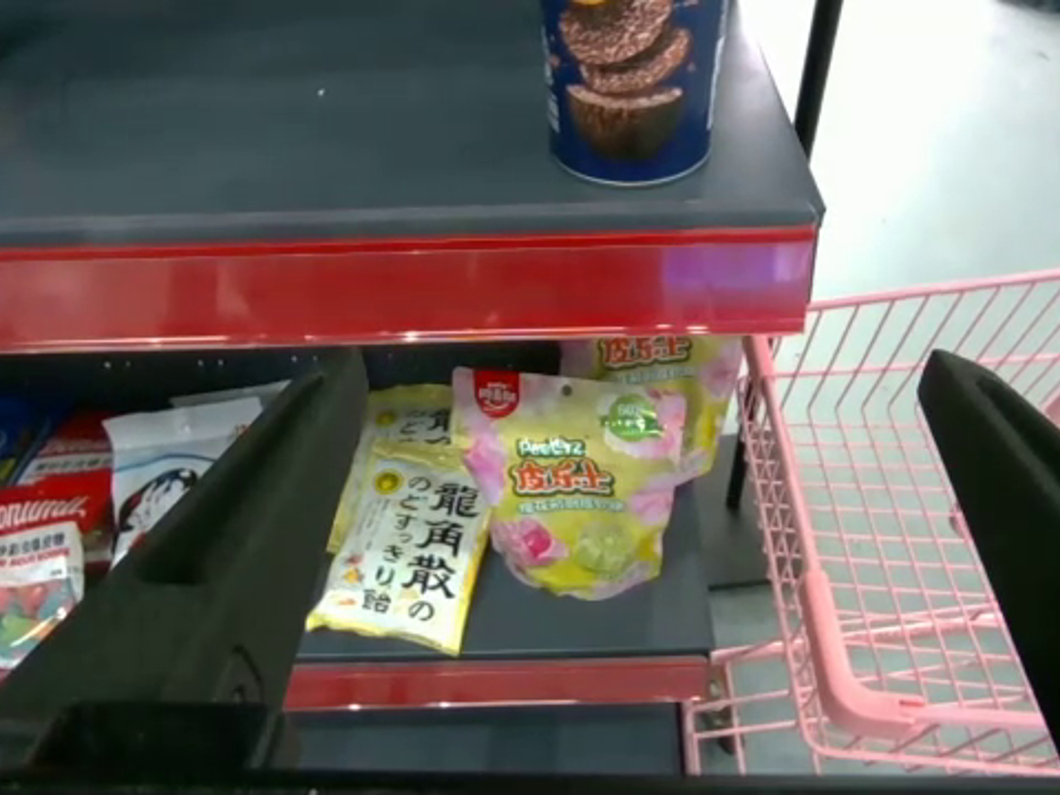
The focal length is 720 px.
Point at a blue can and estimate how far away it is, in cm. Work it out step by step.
Pixel: (628, 47)
Endpoints: (550, 92), (714, 92)
Apparent span = 714 - 550 = 164 px
True span ≈ 6.0 cm
Distance from the camera = focal length × true span / apparent span = 720 × 6.0 / 164 = 26.3 cm
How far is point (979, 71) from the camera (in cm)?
235.9
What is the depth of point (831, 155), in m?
2.10
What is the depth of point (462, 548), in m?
0.64
